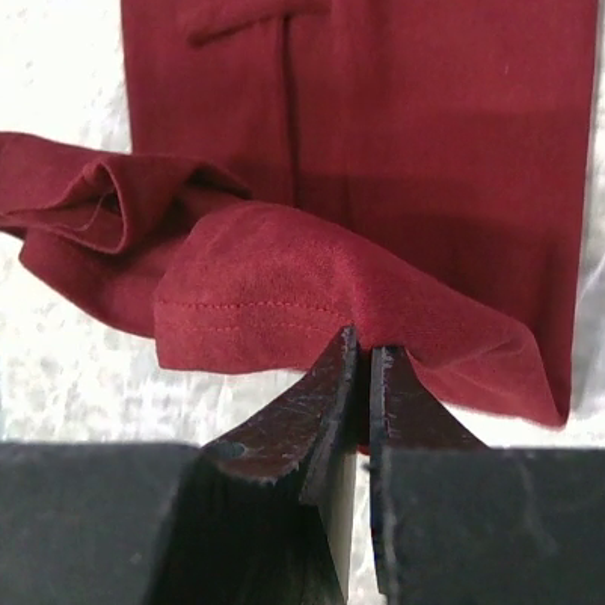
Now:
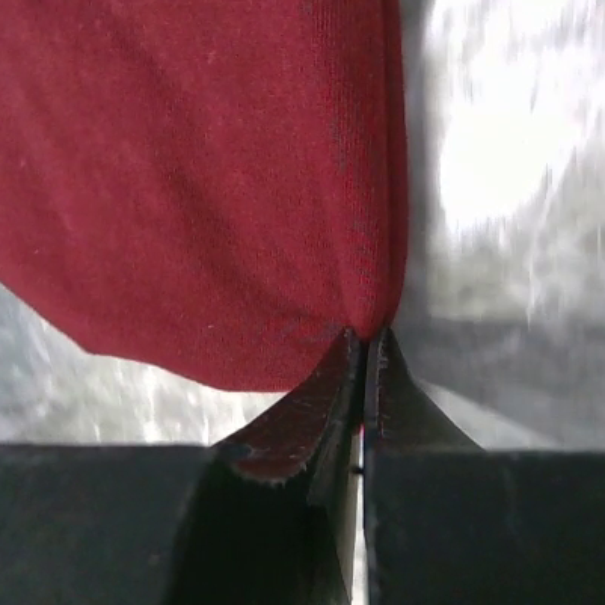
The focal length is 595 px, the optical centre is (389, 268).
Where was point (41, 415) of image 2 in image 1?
hidden
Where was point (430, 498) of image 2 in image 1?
on the gripper
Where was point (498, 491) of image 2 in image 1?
on the gripper
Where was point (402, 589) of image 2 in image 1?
on the gripper
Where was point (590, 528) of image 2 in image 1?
on the gripper
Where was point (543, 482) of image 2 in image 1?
on the gripper
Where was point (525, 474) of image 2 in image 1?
on the gripper
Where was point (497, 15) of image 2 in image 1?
out of view
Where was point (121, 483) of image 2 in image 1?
on the gripper
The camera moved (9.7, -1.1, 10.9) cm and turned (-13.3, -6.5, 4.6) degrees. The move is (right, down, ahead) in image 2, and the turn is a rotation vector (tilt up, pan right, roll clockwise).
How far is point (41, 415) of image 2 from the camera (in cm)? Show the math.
Same point in image 1: hidden, so can't triangulate
Depth ~ 30.6 cm
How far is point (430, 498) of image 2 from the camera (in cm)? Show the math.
Same point in image 1: it moves with the camera, so can't triangulate
Depth ~ 3.2 cm
